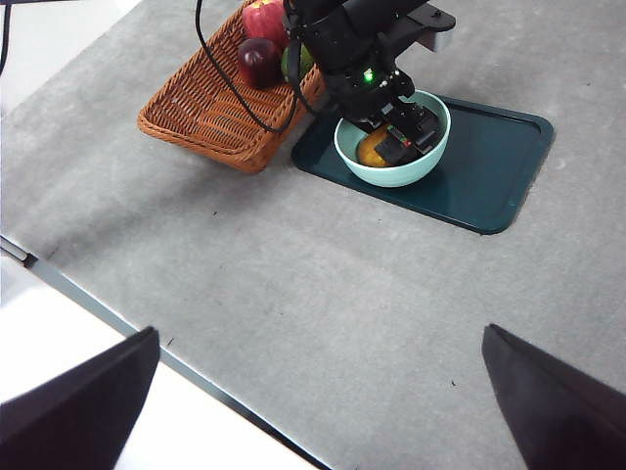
To be in line with the bowl at pixel (391,176), the fingertips should slide 71 mm right.
The forward distance from the fingertips along the tool axis to the orange fruit at pixel (370,152) is 369 mm.
Counting only the direction the gripper points, the bowl at pixel (391,176) is ahead of the jaw tips by 331 mm.
